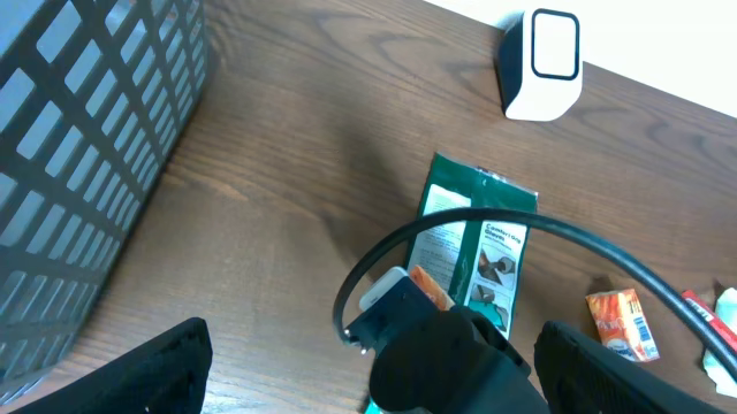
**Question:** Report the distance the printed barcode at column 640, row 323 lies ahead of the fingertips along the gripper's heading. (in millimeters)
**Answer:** approx. 236 millimeters

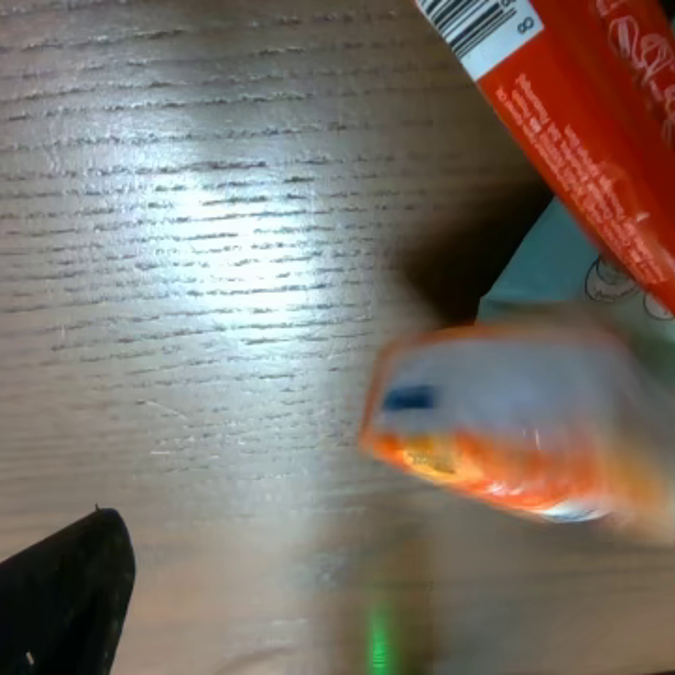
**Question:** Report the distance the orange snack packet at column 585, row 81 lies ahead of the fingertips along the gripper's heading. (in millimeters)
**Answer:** approx. 28 millimeters

